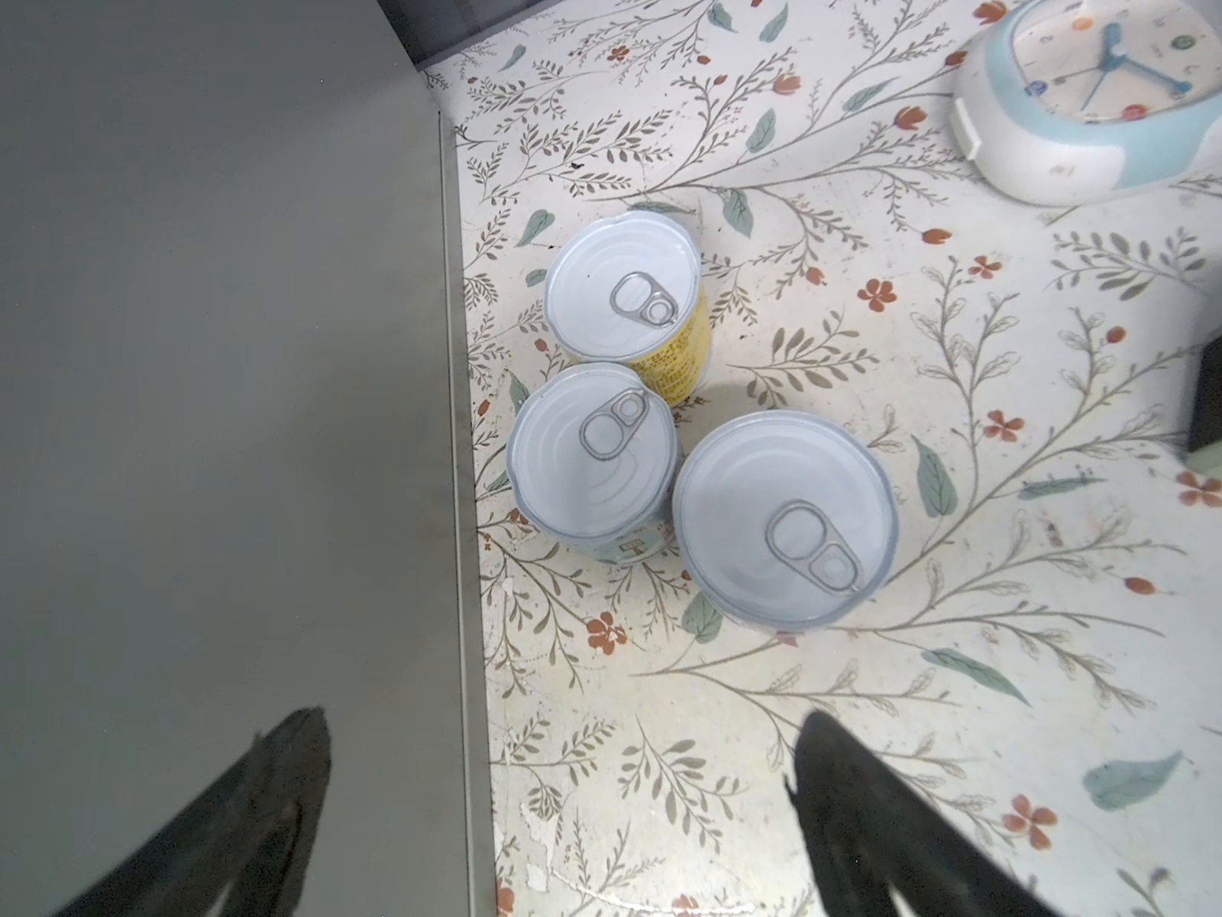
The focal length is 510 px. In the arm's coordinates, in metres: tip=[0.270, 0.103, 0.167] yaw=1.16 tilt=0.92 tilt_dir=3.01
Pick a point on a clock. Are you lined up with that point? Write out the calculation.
Clock: at (1104, 93)
Where the gripper would land if lowered vertically: (674, 705)
Offset right in the image ≈ 0.211 m
Offset up in the image ≈ 0.227 m
Image right, in the arm's axes = (cos(yaw), sin(yaw)) = (cos(1.16), sin(1.16)) = (0.399, 0.917)
Image up, in the arm's axes = (-sin(yaw), cos(yaw)) = (-0.917, 0.399)
Move = offset right × image right + offset up × image up = 0.211 × (0.399, 0.917) + 0.227 × (-0.917, 0.399) = (-0.124, 0.284) m
New position = tip + move = (0.270, 0.103) + (-0.124, 0.284) = (0.146, 0.387) m
Length of the move = √((-0.124)² + 0.284²) = 0.310 m
Lined up (within 0.02 m)? 0.310 ≥ 0.02, so no
